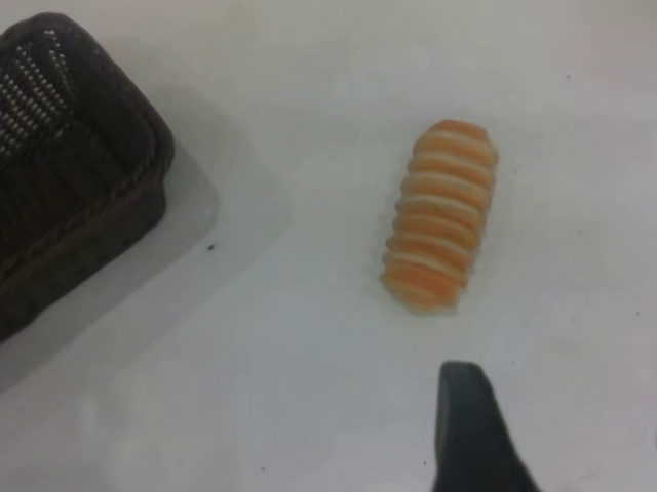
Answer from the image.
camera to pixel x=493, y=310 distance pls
43.0 cm

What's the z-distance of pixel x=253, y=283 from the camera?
46.8 cm

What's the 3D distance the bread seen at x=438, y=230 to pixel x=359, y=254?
7.3 cm

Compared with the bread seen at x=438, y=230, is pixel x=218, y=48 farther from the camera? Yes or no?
yes

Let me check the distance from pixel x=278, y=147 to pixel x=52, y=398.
25.7 cm

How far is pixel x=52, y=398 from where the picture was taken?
45.5 cm

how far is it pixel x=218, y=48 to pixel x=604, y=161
34.3 cm

